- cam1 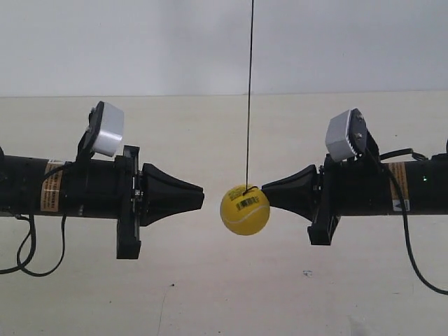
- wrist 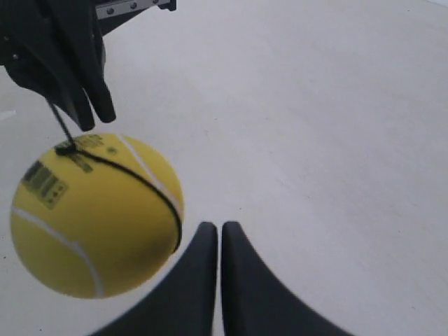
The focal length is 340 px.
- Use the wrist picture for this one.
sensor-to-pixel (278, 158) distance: 32 cm
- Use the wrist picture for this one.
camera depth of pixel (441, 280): 21 cm
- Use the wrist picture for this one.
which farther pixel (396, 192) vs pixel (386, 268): pixel (396, 192)
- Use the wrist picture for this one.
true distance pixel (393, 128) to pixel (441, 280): 15 cm
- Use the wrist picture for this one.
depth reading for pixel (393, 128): 33 cm
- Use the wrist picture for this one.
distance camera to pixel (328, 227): 26 cm
